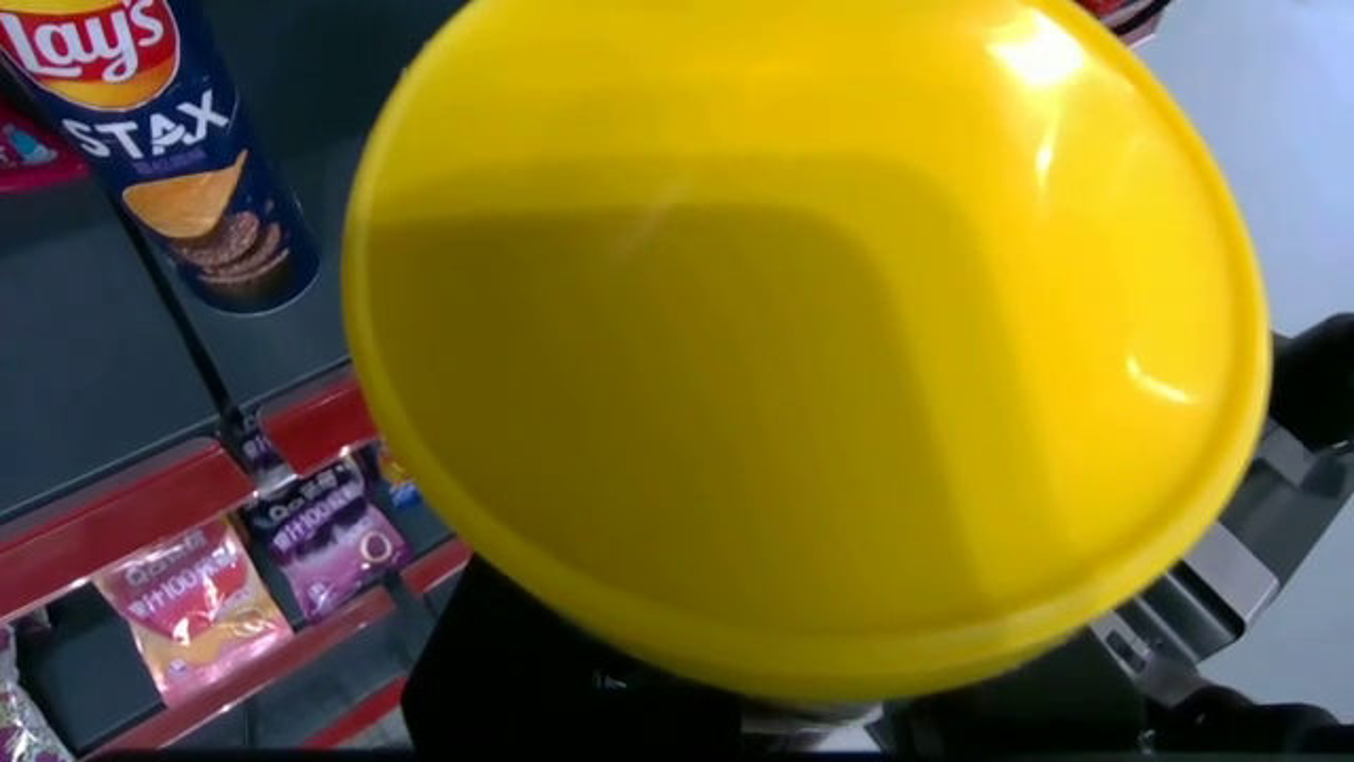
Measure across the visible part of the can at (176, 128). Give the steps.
Real span ≈ 6.3 cm
Opposite edges: (103, 181), (236, 87)
Apparent span = √((236 − 103)² + (181 − 87)²) = 163 px
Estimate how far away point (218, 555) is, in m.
0.645
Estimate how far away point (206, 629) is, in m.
0.641
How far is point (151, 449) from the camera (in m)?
0.321
